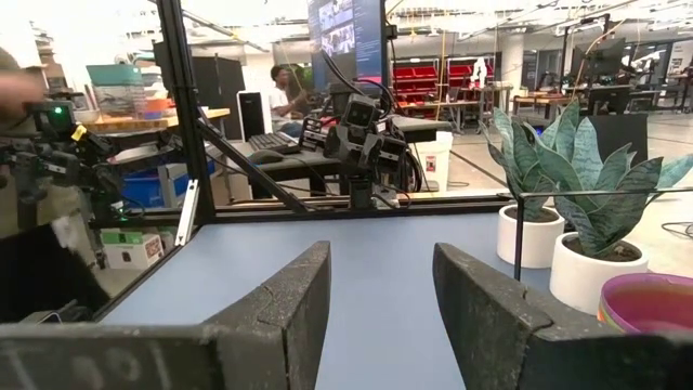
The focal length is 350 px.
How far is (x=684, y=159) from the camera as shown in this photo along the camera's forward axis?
0.39 meters

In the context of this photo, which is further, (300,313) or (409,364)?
(409,364)

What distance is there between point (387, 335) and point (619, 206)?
0.32 m

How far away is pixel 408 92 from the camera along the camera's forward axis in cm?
449.1

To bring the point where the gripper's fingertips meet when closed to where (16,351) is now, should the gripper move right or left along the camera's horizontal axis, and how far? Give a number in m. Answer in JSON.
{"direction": "left", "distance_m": 0.045}

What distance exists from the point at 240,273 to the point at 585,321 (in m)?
0.61

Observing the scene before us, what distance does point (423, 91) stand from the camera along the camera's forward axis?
4.49 meters

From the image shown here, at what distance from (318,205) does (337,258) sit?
0.24 meters

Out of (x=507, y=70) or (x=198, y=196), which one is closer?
(x=198, y=196)

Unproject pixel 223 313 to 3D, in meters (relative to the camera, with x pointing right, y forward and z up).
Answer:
(-0.022, 0.063, -0.021)

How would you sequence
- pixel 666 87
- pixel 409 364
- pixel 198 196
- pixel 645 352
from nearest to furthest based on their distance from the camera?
pixel 645 352 → pixel 409 364 → pixel 198 196 → pixel 666 87

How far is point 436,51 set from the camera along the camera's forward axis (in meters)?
4.41

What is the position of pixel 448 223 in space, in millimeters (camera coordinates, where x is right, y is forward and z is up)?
(229, 787, -61)

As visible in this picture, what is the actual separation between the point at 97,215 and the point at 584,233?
1.10 m

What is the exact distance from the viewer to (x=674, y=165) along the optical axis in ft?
1.29

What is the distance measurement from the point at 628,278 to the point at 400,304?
0.896 ft

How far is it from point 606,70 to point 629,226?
5129 millimetres

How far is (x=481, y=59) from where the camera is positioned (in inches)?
173.59

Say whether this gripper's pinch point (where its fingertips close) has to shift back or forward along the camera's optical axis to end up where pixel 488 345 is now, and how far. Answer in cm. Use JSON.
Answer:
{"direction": "back", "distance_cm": 3.6}

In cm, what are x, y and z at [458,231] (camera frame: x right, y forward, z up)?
(23.6, 73.9, -7.3)

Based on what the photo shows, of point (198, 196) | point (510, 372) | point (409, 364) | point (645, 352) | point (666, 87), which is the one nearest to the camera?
point (645, 352)

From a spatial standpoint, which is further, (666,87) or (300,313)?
(666,87)

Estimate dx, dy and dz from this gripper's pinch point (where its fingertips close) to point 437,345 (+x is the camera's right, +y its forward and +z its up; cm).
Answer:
(9.9, 30.9, -15.9)

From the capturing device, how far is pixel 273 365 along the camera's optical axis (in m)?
0.06

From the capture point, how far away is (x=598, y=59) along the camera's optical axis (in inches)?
169.89

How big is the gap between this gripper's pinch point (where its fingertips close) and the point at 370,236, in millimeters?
644

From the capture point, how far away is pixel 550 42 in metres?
4.42
